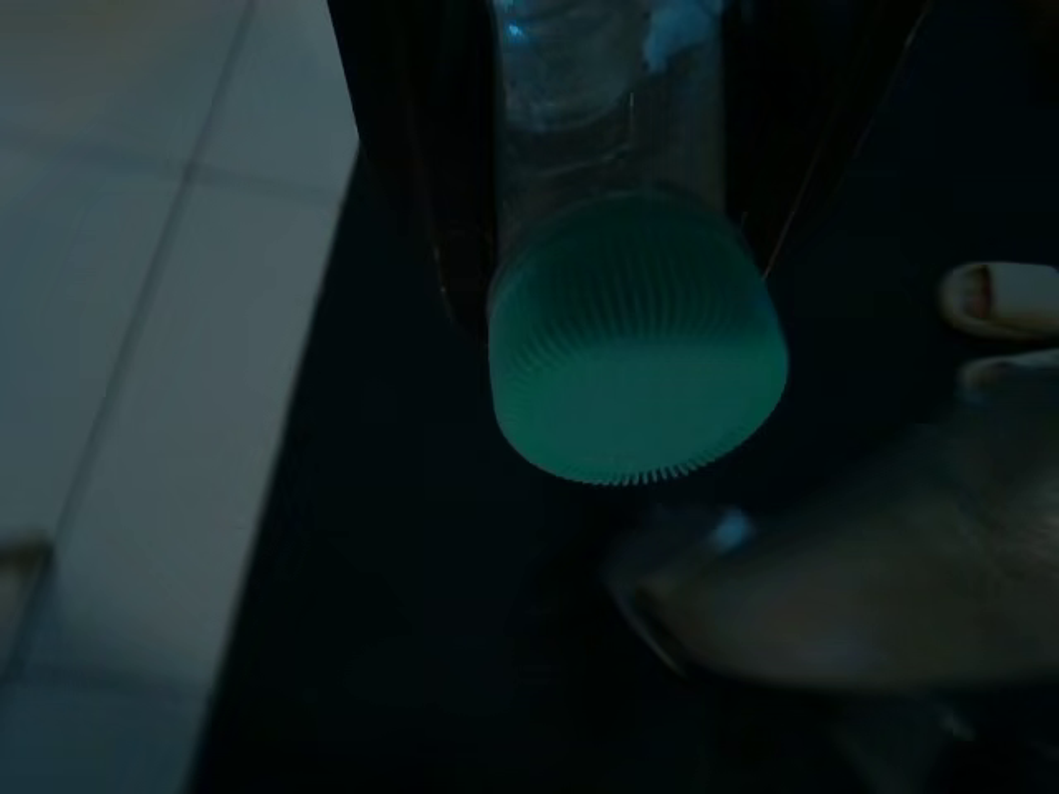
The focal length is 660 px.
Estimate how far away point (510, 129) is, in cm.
7.2
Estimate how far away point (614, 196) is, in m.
0.067
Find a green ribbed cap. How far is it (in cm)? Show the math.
Pixel: (637, 351)
Endpoints: (493, 386), (766, 295)
Span in pixels = sqrt((766 - 493)**2 + (386 - 295)**2) = 288 px
Real span ~ 3.0 cm
Depth = focal length * real span / span in pixels = 660 * 3.0 / 288 = 6.9 cm
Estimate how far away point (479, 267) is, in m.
0.080
